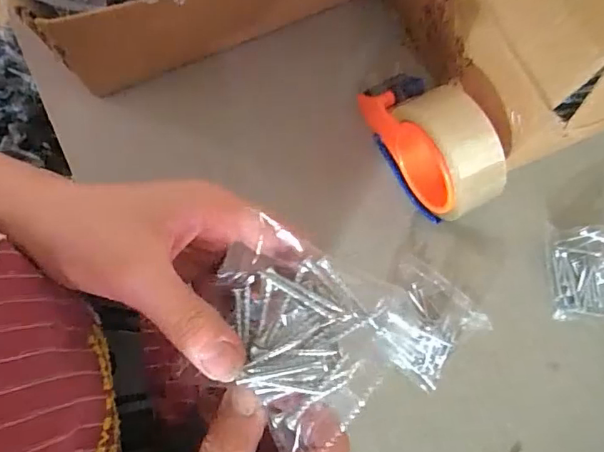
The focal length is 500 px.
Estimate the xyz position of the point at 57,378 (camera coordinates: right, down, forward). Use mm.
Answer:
(-96, 60, 198)

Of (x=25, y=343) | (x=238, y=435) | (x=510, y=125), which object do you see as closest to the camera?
(x=25, y=343)

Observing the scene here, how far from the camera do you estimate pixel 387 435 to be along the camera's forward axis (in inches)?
16.43

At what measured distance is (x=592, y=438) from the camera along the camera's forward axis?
419mm

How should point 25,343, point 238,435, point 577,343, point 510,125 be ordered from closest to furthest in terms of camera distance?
point 25,343
point 238,435
point 510,125
point 577,343

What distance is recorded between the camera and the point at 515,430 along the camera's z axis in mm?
419

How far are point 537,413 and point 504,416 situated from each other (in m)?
0.028

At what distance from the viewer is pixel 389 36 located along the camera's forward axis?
50.6 cm

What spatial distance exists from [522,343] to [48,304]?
379mm

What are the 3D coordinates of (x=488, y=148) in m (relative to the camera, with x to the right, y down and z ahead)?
(0.140, -0.058, 0.376)

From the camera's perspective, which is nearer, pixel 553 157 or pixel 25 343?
pixel 25 343

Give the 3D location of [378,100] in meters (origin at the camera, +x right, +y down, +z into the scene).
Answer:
(0.066, -0.108, 0.435)

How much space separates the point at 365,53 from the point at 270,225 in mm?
337

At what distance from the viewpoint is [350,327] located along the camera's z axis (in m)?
0.220

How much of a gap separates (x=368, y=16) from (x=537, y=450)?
1.398ft

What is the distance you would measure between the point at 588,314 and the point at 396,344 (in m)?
0.171

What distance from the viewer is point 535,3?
0.327 metres

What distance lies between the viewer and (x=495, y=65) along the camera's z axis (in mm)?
384

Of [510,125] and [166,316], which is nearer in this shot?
[166,316]

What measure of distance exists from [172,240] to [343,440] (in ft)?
0.373

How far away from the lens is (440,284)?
1.392 ft

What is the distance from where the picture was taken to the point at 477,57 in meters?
0.398

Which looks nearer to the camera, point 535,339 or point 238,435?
point 238,435
